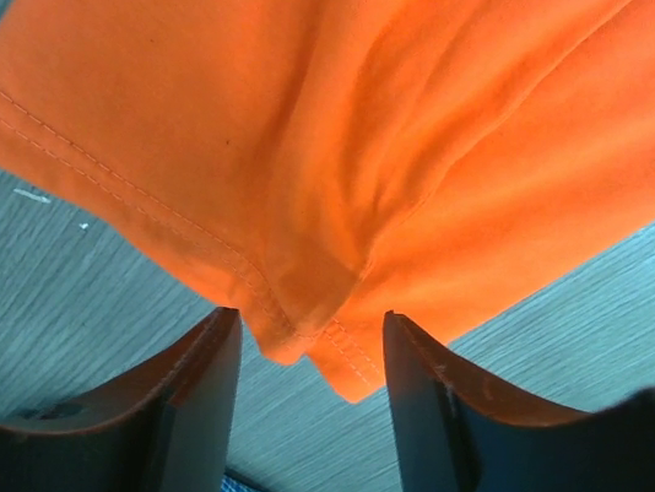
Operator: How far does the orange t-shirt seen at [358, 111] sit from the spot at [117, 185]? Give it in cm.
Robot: 7.6 cm or so.
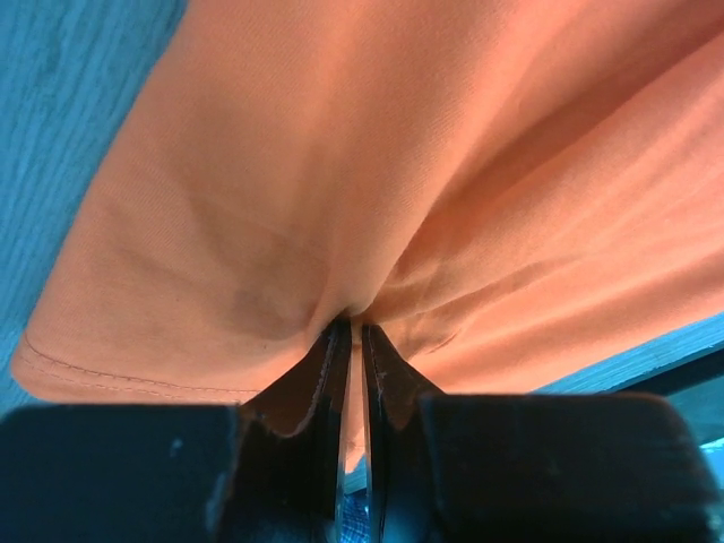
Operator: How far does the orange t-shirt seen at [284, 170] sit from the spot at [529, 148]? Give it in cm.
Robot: 5.7 cm or so.
